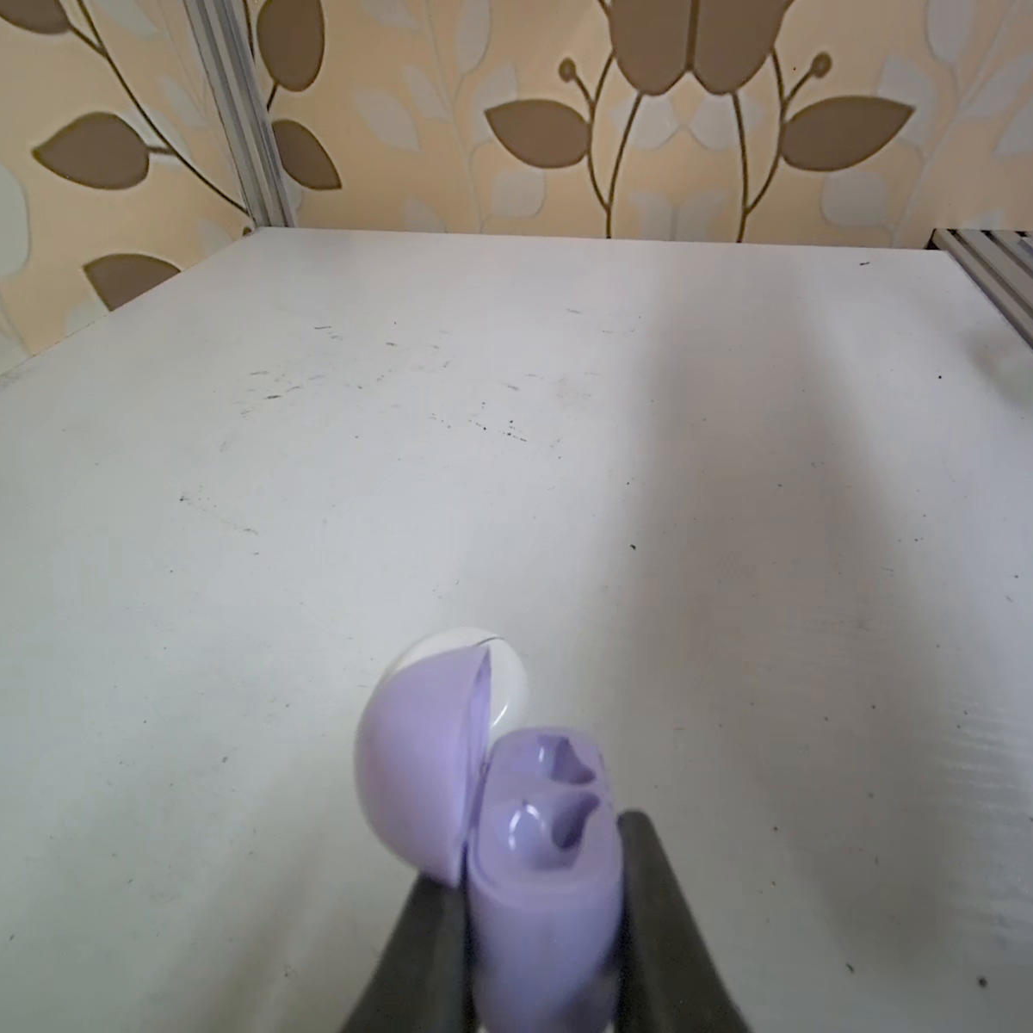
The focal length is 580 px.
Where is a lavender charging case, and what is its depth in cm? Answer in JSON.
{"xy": [506, 823], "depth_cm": 7.9}
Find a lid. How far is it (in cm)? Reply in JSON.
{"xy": [420, 740], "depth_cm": 7.9}
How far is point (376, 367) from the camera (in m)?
0.398
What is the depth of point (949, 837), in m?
0.172
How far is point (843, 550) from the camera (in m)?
0.259
